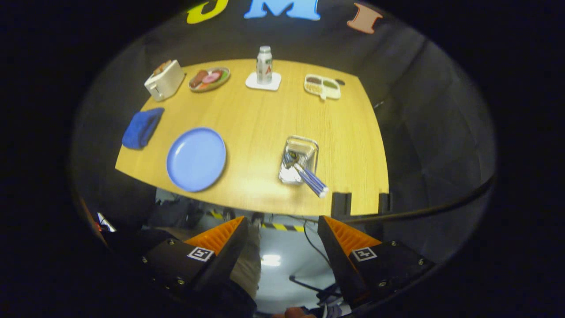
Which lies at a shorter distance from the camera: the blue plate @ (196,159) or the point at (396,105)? The blue plate @ (196,159).
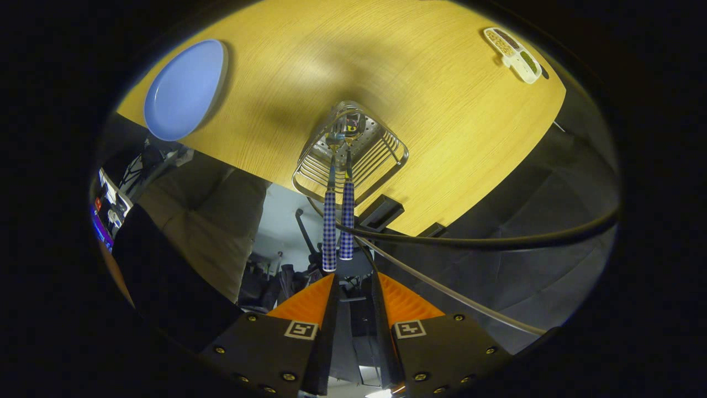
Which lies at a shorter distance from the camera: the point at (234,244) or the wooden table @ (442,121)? The wooden table @ (442,121).
